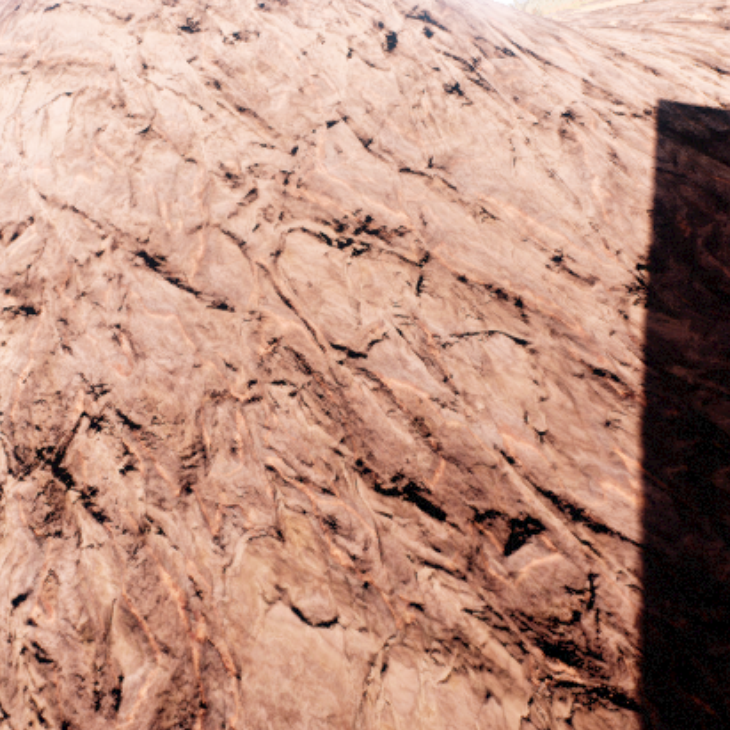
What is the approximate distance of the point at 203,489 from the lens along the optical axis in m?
3.02

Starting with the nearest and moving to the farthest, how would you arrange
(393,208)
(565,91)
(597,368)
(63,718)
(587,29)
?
(63,718) < (597,368) < (393,208) < (565,91) < (587,29)

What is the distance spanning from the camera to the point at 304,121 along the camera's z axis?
438cm

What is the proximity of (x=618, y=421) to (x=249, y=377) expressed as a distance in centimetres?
213

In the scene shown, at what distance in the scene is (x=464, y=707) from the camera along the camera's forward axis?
257 centimetres

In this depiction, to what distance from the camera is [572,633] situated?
2.75 metres

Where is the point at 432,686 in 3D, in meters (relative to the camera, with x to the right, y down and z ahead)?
(0.27, 1.38, 2.61)

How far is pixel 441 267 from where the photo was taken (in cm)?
387

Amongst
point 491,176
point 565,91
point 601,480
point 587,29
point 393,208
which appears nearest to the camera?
point 601,480

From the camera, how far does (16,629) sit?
2.72 meters

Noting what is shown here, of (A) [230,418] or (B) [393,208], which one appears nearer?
(A) [230,418]

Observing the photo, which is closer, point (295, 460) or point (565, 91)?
point (295, 460)

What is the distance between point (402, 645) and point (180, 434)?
1565mm

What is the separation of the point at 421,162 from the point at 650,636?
10.6 ft

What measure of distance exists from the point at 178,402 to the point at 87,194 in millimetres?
2064

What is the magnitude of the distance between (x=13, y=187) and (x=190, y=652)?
12.7ft

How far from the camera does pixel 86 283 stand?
376 cm

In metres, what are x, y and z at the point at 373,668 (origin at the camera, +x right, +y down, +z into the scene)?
(0.02, 1.33, 2.63)

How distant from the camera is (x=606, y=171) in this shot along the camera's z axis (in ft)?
14.8

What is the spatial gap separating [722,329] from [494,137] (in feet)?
6.81

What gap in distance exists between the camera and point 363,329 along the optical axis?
3.55 metres

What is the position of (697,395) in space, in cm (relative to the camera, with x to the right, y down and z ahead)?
(190, 16, 361)

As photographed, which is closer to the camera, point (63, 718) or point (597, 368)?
point (63, 718)
